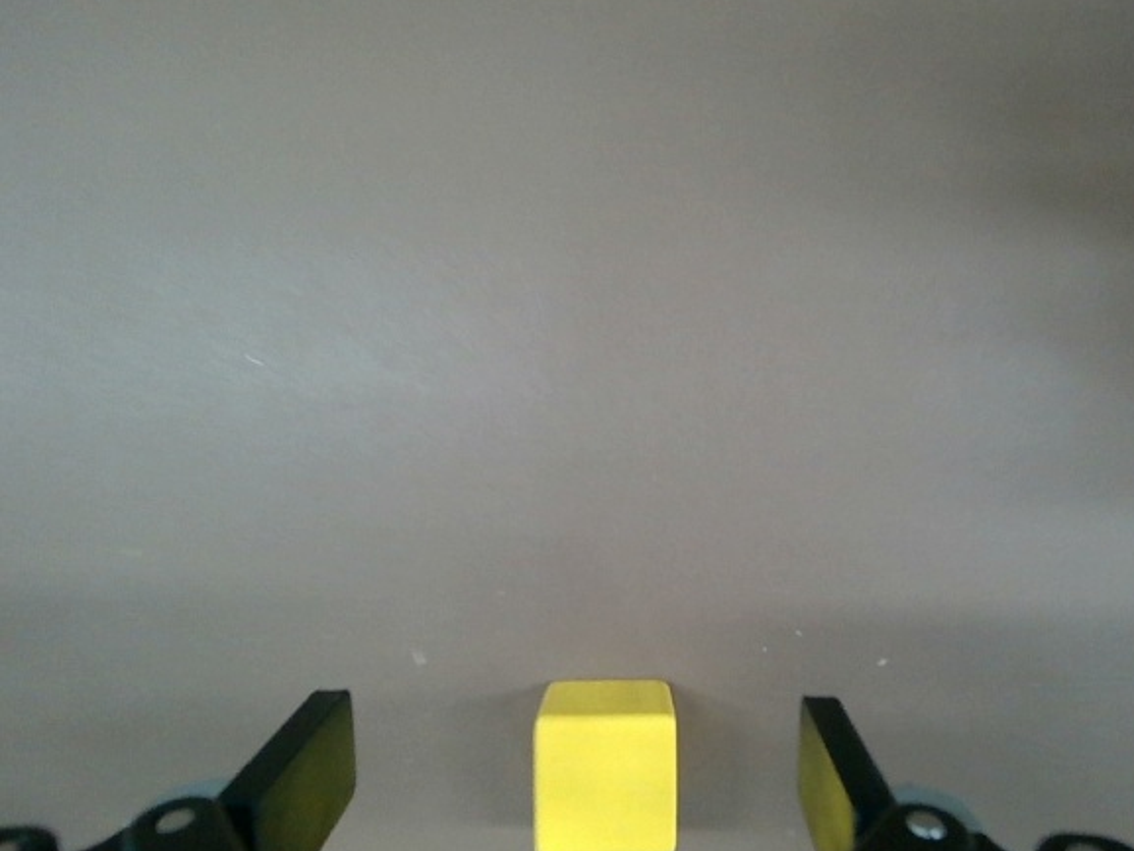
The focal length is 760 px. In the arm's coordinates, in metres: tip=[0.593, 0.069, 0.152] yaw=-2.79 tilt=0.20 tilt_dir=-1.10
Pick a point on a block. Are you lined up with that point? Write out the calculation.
Block: pixel (604, 734)
Where the gripper would land: (614, 610)
Error right in the picture ≈ -0.002 m
Error up in the picture ≈ -0.035 m
Picture right, in the arm's axes = (cos(yaw), sin(yaw)) = (cos(-2.79), sin(-2.79)) = (-0.939, -0.344)
Picture up, in the arm's axes = (-sin(yaw), cos(yaw)) = (0.344, -0.939)
Move = error right × picture right + error up × picture up = -0.002 × (-0.939, -0.344) + (-0.035) × (0.344, -0.939) = (-0.010, 0.034) m
Target = tip + move = (0.593, 0.069) + (-0.010, 0.034) = (0.583, 0.103) m
Distance to move = √((-0.010)² + 0.034²) = 0.035 m
Lined up (within 0.02 m)? 0.035 ≥ 0.02, so no
